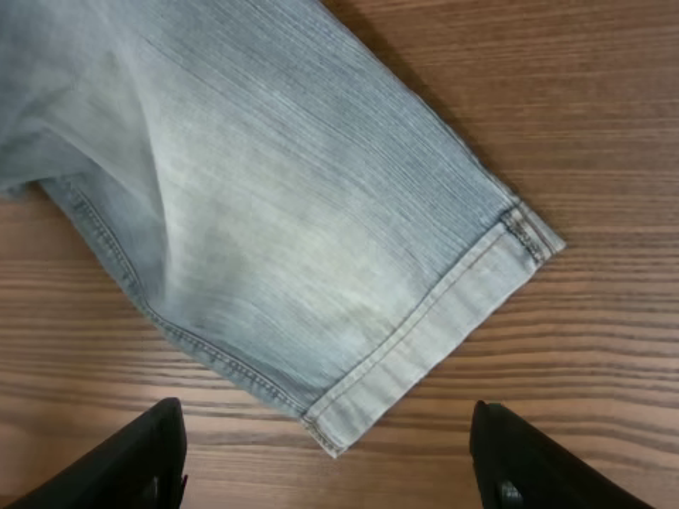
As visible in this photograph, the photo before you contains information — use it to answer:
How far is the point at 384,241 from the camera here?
25.7 centimetres

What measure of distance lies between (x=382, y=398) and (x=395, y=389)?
0.01m

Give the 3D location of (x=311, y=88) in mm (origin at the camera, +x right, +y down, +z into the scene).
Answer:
(-15, -88, 241)

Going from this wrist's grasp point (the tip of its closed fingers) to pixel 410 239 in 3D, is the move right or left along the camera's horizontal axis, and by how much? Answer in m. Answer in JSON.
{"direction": "right", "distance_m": 0.040}

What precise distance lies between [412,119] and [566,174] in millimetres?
85

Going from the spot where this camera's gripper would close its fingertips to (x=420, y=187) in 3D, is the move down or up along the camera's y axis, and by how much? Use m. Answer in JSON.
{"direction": "up", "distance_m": 0.071}

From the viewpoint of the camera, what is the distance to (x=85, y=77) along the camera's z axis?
0.885ft

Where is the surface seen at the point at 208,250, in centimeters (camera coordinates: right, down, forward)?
(-7.8, -0.2, 27.2)

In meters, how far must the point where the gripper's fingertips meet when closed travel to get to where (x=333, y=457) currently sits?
0.24

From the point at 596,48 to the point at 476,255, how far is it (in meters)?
0.12

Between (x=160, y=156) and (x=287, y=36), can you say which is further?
(x=160, y=156)

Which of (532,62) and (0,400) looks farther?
(0,400)

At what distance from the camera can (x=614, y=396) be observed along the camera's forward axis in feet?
0.85

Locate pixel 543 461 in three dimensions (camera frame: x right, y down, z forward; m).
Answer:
(0.030, 0.030, 0.067)

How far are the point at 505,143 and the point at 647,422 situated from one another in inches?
7.04

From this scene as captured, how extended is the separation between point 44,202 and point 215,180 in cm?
14.1

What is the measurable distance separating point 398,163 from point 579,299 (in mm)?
124

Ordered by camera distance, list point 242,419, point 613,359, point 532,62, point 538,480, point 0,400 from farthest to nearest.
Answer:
point 0,400 > point 242,419 > point 613,359 > point 532,62 > point 538,480

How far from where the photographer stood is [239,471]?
333mm

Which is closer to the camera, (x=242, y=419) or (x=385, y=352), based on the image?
(x=385, y=352)

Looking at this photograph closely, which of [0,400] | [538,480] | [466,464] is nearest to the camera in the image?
[538,480]

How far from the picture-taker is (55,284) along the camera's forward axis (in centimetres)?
32.7

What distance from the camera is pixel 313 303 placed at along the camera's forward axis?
275 millimetres

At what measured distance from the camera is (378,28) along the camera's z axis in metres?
0.24

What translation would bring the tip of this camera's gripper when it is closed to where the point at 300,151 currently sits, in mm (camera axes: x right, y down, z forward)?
(-21, -91, 156)

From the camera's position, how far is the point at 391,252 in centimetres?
25.9

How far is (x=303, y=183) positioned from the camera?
25.5cm
